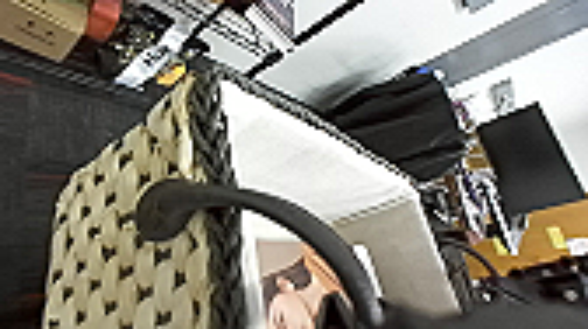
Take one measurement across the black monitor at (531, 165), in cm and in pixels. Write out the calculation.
True span ~ 55.3 cm
Opposite edges: (513, 112), (545, 205)
Apparent span = sqrt((545 - 513)**2 + (205 - 112)**2) = 98 px
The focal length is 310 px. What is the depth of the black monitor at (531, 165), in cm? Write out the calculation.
Depth = focal length * true span / apparent span = 310 * 55.3 / 98 = 174.9 cm
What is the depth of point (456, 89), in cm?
221.1
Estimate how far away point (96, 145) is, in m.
1.001
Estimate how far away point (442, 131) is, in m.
1.368
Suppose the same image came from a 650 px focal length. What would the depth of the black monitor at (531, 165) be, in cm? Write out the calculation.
Depth = focal length * true span / apparent span = 650 * 55.3 / 98 = 366.8 cm
